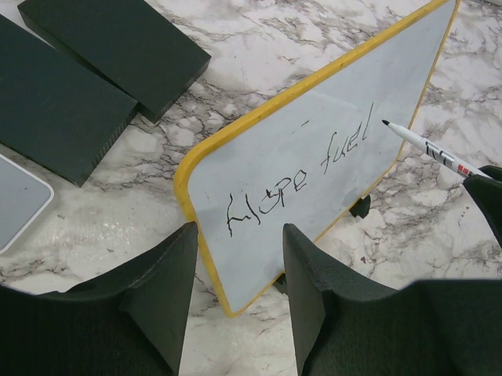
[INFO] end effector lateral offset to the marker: 5.9 inches to the right.
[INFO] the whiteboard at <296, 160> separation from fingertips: 3.3 inches.
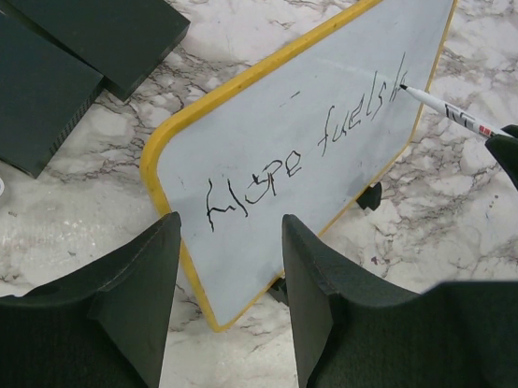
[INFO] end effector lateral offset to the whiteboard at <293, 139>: 1.3 inches to the right.
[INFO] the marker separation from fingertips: 8.8 inches.
